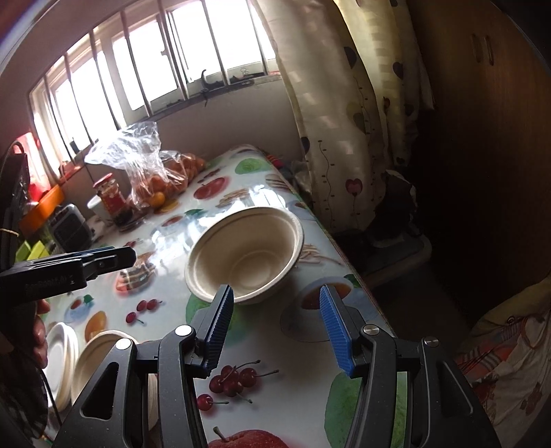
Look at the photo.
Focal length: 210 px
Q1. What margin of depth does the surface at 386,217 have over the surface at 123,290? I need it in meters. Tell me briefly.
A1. Close to 0.298m.

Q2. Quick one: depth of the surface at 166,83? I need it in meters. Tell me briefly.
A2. 0.559m from the camera.

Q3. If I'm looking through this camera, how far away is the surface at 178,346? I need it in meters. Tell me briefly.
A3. About 0.065m from the camera.

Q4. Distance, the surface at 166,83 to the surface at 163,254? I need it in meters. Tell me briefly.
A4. Looks like 0.670m.

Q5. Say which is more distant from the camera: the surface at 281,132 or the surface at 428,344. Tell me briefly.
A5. The surface at 281,132, it's more distant.

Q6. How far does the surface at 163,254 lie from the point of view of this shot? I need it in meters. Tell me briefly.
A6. The camera is 0.321m from the surface at 163,254.

